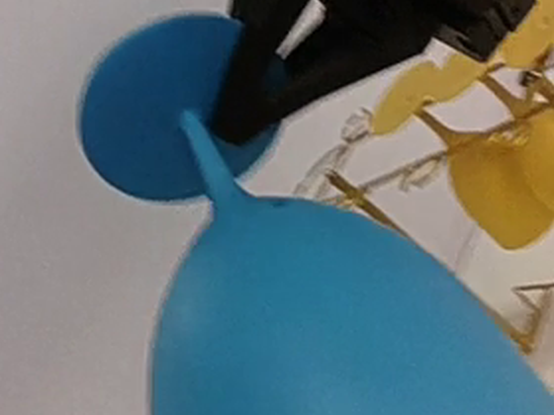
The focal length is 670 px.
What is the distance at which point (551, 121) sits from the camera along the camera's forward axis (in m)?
0.460

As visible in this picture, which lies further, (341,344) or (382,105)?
(382,105)

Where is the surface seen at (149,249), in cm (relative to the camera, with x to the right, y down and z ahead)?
(-14.5, 4.9, 76.1)

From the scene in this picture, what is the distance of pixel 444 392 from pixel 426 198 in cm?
87.4

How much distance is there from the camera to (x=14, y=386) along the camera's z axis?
663 millimetres

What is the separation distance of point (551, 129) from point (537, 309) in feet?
1.136

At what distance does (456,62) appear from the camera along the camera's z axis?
1.571 ft

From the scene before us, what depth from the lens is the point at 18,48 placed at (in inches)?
28.64

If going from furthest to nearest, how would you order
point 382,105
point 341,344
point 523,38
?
point 382,105, point 523,38, point 341,344

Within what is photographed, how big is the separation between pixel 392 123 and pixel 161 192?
1.062ft

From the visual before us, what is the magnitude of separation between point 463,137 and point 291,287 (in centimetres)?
43.9

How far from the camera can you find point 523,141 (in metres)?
0.480

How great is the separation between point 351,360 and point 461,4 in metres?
0.131

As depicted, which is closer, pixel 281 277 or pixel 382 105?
pixel 281 277

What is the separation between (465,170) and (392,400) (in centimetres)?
46.0

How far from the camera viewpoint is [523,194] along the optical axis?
527 mm

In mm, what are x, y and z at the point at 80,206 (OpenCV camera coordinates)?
(-219, 0, 732)

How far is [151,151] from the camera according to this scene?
0.219 metres

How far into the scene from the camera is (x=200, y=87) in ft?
0.708

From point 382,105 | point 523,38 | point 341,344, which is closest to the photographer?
point 341,344

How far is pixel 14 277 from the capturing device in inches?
26.98

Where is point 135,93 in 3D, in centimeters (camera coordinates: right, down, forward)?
(-4.5, -3.6, 21.1)

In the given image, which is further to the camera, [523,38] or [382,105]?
[382,105]
